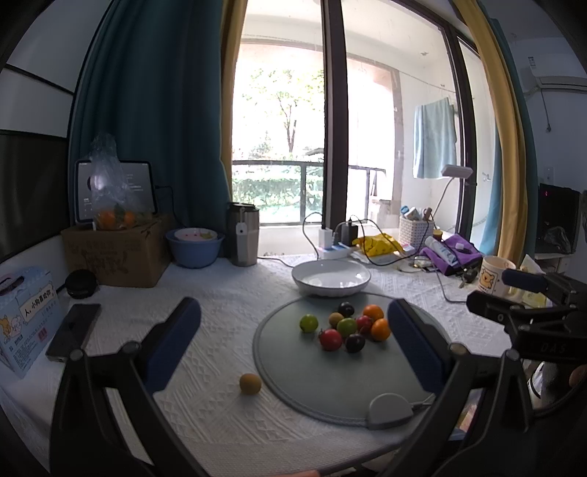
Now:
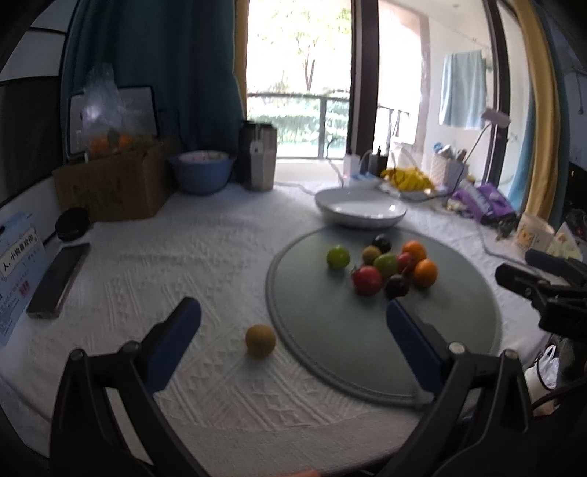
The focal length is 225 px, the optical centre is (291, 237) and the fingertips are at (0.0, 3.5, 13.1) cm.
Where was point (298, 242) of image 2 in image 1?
[278, 311]
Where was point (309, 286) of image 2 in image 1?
[287, 345]
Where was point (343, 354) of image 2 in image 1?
[312, 392]
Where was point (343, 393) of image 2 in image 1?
[312, 418]
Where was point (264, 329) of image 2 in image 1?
[252, 376]
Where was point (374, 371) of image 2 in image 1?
[335, 403]
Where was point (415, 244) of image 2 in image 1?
[374, 307]
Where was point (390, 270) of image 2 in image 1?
[350, 330]
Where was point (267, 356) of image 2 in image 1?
[255, 395]
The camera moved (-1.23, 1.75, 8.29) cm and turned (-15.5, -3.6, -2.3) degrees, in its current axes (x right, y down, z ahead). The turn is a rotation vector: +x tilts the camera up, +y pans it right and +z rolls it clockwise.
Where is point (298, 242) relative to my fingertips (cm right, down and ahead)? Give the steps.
Same point in image 1: (278, 311)
Lens distortion: small
With the camera's turn undone = (278, 311) rotated by (15.5, 3.6, 2.3) degrees = (291, 247)
Parallax in x = 291 − 298 = -7 px, too small to triangulate
Depth ≈ 32.6 cm
Right of the camera = (x − centre x) × depth / focal length = (298 − 291) × 32.6 / 225 = 1.0 cm
Down from the camera = (y − centre y) × depth / focal length = (242 − 237) × 32.6 / 225 = 0.7 cm
Offset = (right, down, depth) − fingertips = (1.0, 0.7, 32.6) − (0.0, 3.5, 13.1) = (1.0, -2.8, 19.5) cm
Would the fingertips close on that exact spot? no
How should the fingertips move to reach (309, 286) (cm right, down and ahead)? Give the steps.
Same point in image 1: (287, 345)
Lens distortion: too large to triangulate
Depth ≈ 24.5 cm
Right of the camera ≈ 2.0 cm
Down from the camera ≈ 5.5 cm
Offset = (right, down, depth) − fingertips = (2.0, 5.5, 24.5) − (0.0, 3.5, 13.1) = (2.0, 2.0, 11.4) cm
Would the fingertips close on that exact spot? no
